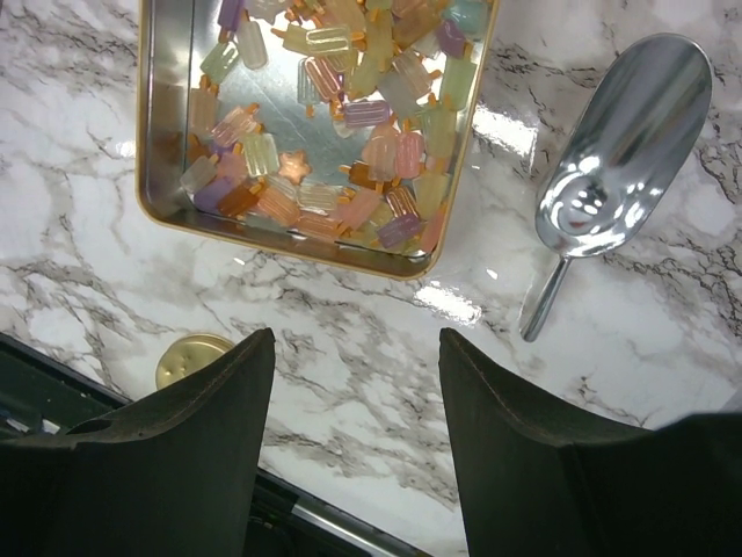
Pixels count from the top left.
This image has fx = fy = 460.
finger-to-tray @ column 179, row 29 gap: 9.3 in.
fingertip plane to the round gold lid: 4.0 in.
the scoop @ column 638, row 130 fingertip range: 6.9 in.
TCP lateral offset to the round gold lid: 5.3 in left.
